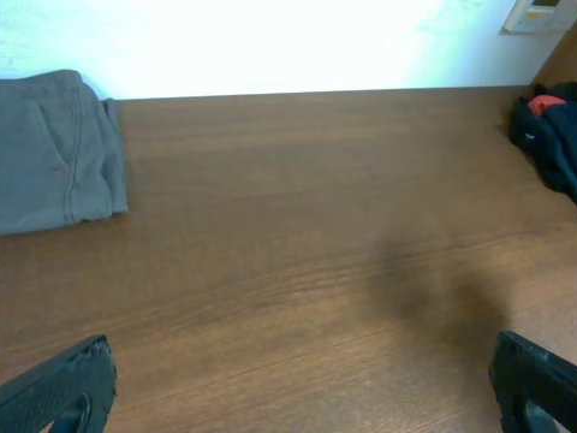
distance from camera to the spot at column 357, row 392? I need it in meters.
0.391 meters
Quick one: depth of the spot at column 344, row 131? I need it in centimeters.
69.9 centimeters
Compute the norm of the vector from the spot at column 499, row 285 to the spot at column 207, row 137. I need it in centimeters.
47.9 centimeters
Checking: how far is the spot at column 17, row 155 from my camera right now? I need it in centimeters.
47.6 centimeters
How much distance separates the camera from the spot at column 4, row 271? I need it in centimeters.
41.7 centimeters
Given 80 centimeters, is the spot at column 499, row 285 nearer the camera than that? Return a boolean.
True
